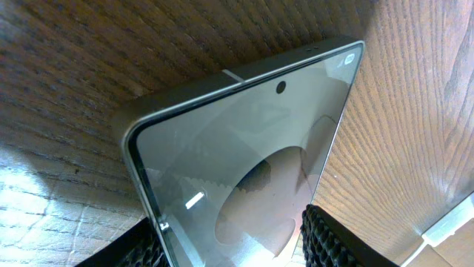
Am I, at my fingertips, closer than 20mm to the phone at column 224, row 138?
No
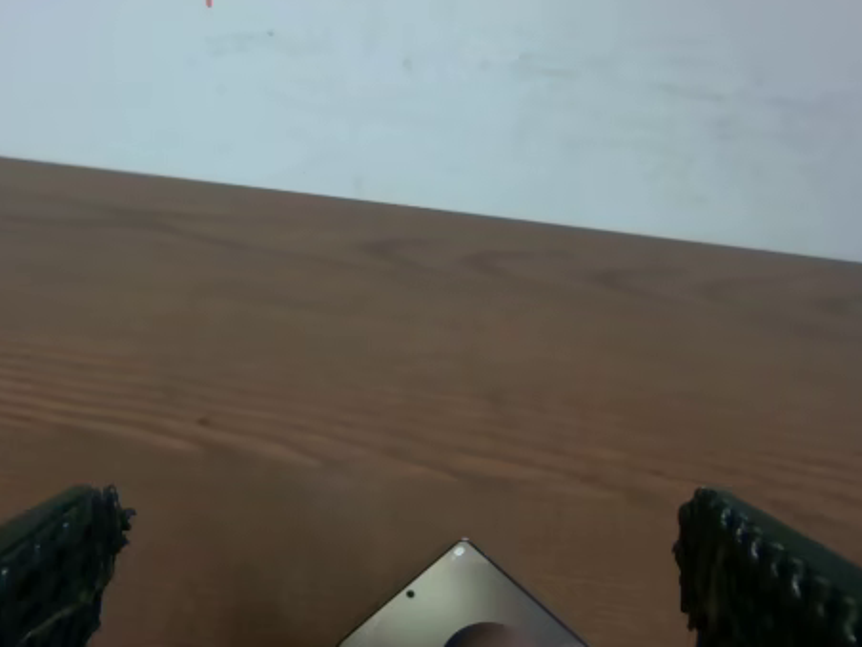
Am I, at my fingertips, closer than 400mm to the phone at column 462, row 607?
Yes
